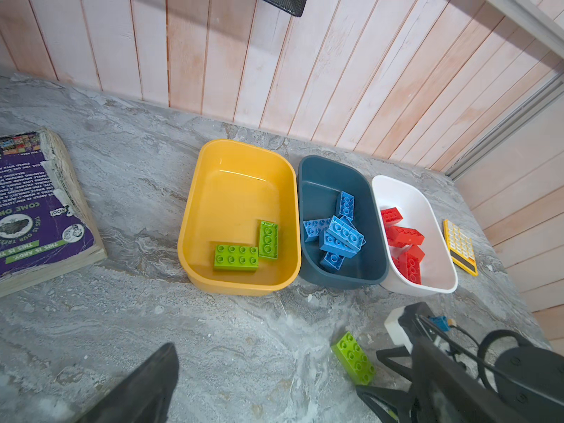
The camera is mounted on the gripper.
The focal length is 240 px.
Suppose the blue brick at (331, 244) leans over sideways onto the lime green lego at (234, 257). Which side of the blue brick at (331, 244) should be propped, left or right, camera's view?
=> left
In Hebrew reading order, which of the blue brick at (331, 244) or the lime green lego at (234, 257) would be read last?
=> the lime green lego
